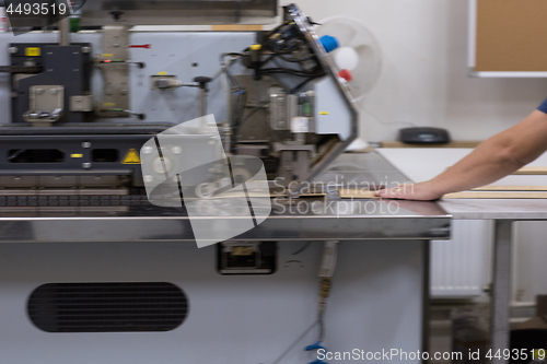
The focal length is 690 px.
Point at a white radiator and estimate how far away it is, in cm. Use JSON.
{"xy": [462, 260], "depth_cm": 286.9}
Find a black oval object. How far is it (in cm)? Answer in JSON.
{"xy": [107, 307], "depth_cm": 196.3}
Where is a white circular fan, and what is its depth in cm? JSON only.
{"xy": [355, 53], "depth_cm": 273.0}
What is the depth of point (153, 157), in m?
1.851
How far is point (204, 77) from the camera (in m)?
1.996
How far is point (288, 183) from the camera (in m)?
1.930
